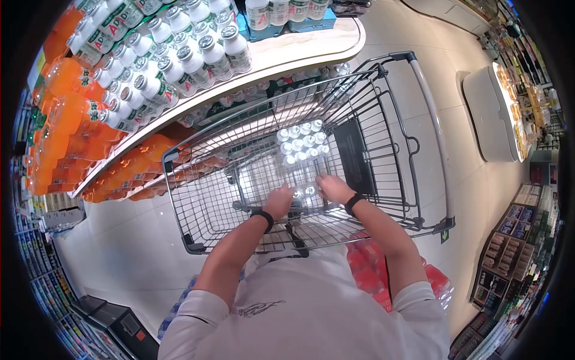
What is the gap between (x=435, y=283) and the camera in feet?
1.750

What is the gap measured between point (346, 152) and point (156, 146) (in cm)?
70.1

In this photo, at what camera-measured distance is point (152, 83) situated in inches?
10.78

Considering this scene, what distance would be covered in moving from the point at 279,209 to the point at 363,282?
0.660 meters

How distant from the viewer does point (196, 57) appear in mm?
277

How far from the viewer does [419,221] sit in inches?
16.20

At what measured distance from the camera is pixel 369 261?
3.305ft

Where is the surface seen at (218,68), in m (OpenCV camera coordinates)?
(-0.157, -0.238, 0.325)

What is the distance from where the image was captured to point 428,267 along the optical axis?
2.080 feet

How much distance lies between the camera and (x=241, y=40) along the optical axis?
28.3cm

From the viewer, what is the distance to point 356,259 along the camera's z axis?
1.036m

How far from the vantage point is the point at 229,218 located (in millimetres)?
793

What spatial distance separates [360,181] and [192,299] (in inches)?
23.46

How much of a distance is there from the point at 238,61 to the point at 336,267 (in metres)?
0.506

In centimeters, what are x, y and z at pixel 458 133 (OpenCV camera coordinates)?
(157.7, -42.6, 115.1)

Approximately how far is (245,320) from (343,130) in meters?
0.627

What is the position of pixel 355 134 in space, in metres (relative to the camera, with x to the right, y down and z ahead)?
(0.217, -0.150, 0.580)
